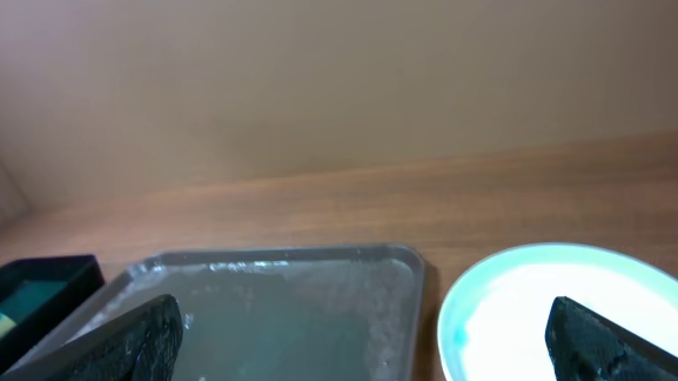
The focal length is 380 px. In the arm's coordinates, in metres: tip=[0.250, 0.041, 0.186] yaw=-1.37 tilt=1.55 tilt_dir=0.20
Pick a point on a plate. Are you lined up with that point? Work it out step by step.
Plate: at (556, 316)
Spot straight below the gripper: below the picture
Gap right in the picture ≈ 0.046 m
Gap up in the picture ≈ -0.002 m
Picture right, in the arm's axes = (cos(yaw), sin(yaw)) = (cos(-1.37), sin(-1.37)) = (0.199, -0.980)
Picture up, in the arm's axes = (-sin(yaw), cos(yaw)) = (0.980, 0.199)
Move = gap right × picture right + gap up × picture up = 0.046 × (0.199, -0.980) + (-0.002) × (0.980, 0.199) = (0.007, -0.045) m
Goal = tip + move = (0.250, 0.041) + (0.007, -0.045) = (0.257, -0.004) m
Length of the move = √(0.007² + (-0.045)²) = 0.046 m
Lined up (within 0.02 m)? 0.046 ≥ 0.02, so no
